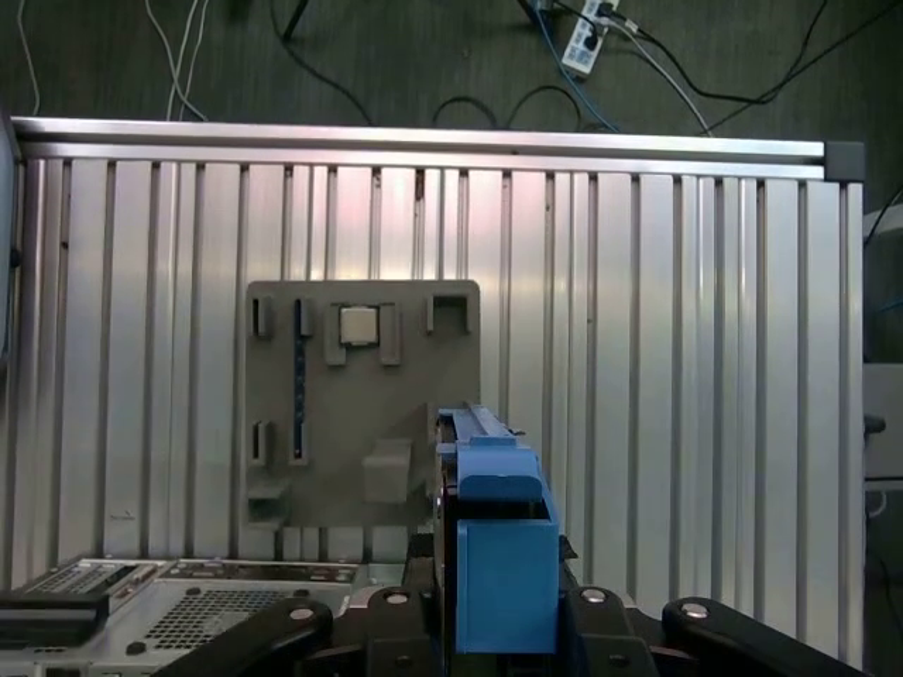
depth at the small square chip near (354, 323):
19.2 in.
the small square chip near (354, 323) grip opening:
1.2 in.
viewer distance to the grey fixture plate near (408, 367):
19.6 in.
